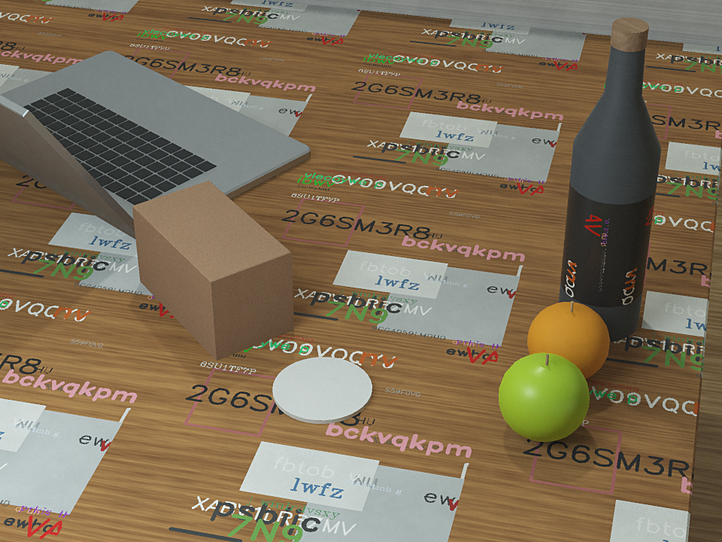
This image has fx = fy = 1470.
Determine whether the coaster at (322,390) is positioned at a distance of less than 2.9 meters from the camera. Return a boolean.

true

please estimate depth for point (653,134)

roughly 1.27 meters

Using depth, how far is the bottle at (613,191) from the laptop at (133,138)?

roughly 0.61 meters

